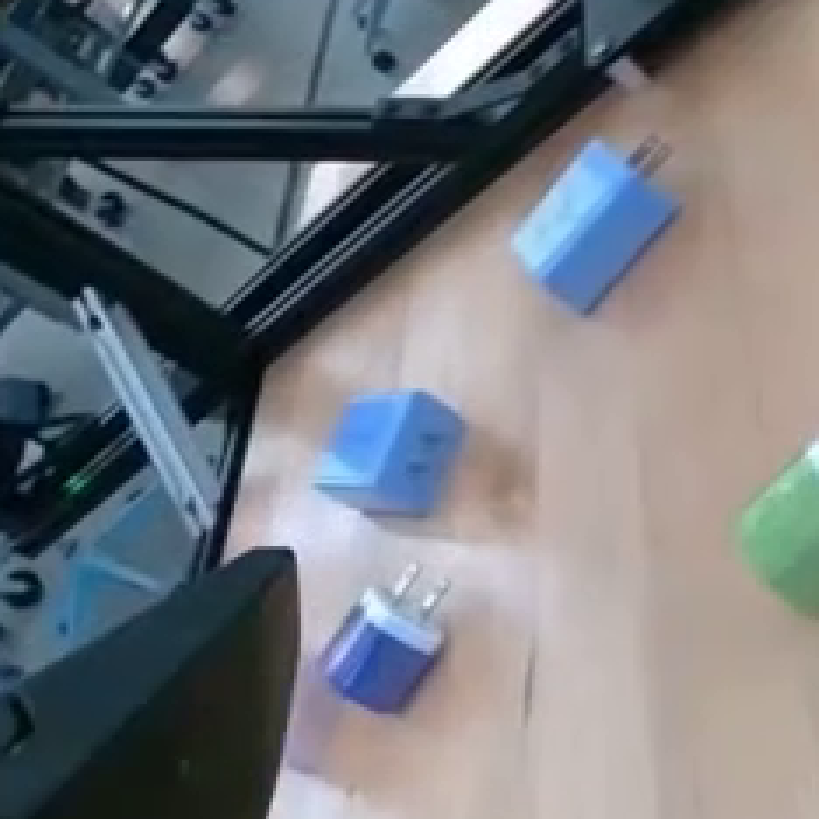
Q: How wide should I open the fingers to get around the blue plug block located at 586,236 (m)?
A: Just about 0.043 m.
